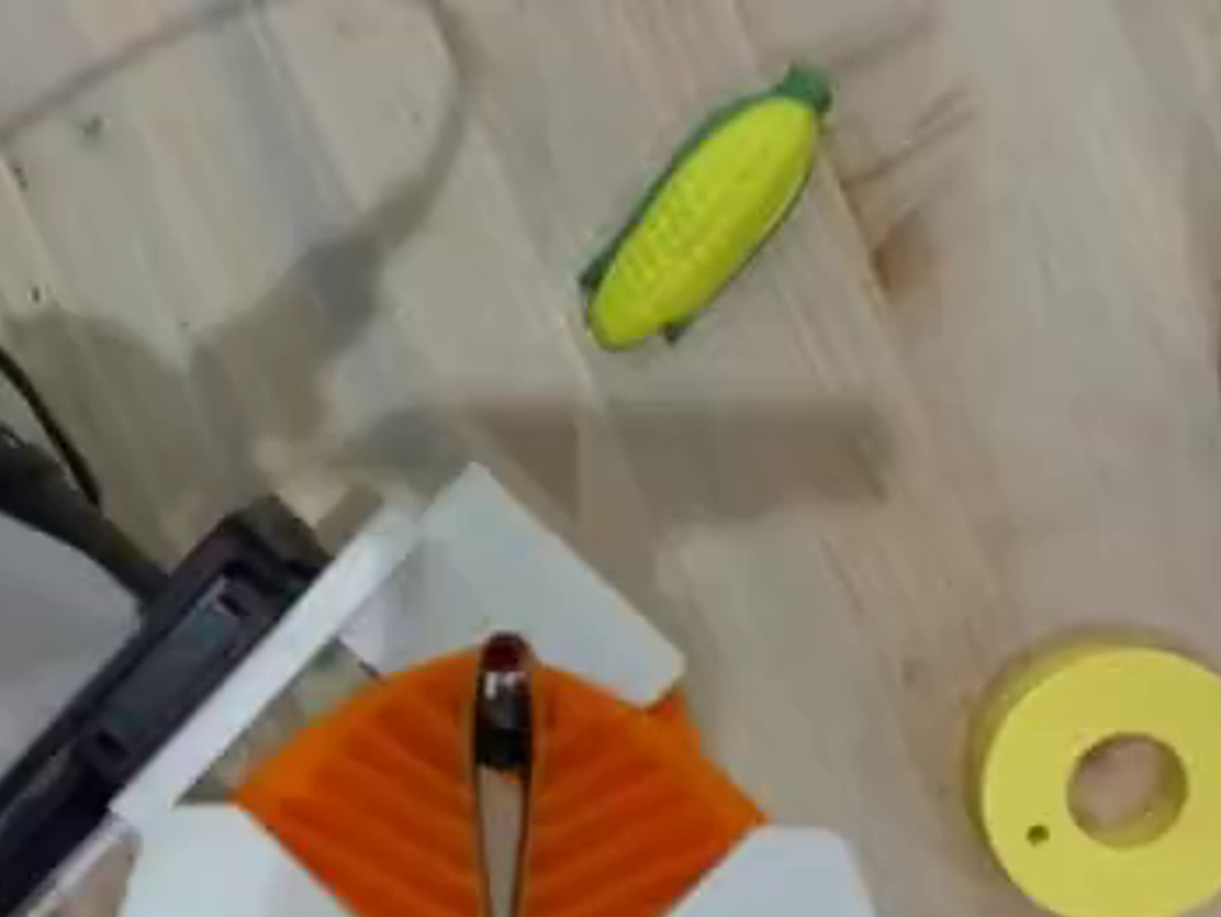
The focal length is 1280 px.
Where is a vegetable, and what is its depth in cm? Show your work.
Position in the image: (704, 211)
Opposite edges: (600, 340), (823, 76)
Size in the image = √((823 - 600)² + (340 - 76)²) = 346 px
Actual size ≈ 9.5 cm
Depth = focal length × actual size / size in the image = 1280 × 9.5 / 346 = 35.1 cm
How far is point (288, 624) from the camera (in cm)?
21.7
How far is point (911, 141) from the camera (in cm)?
38.4
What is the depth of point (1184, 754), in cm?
39.2
